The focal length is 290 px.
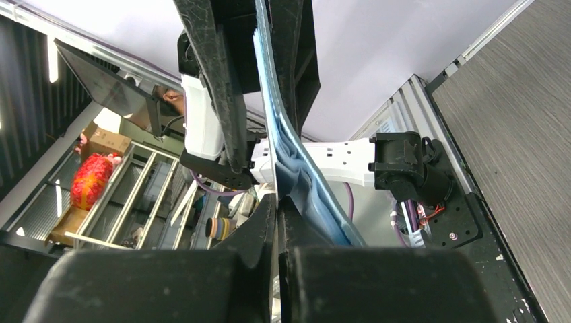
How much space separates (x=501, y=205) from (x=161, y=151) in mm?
4324

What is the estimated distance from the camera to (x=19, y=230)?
328.1 cm

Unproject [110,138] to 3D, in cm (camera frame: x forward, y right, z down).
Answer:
(384.4, -227.5, -34.8)

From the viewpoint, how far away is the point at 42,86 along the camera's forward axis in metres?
3.400

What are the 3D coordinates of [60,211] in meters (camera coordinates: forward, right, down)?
(3.514, -2.696, 0.567)

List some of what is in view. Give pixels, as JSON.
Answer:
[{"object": "blue holder", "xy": [303, 175]}]

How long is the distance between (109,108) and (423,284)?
0.886 meters

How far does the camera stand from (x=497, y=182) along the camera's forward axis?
1.326ft

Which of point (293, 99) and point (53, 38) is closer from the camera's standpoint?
point (293, 99)

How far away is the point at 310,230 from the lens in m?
0.095

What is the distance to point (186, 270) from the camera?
33 millimetres

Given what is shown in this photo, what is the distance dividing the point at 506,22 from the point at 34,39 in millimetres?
4144

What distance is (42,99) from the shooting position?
3469mm

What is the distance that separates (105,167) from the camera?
360.2 cm

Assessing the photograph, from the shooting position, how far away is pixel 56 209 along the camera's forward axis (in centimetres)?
351.1

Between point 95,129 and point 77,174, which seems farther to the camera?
point 95,129

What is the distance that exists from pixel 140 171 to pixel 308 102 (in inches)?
173.30
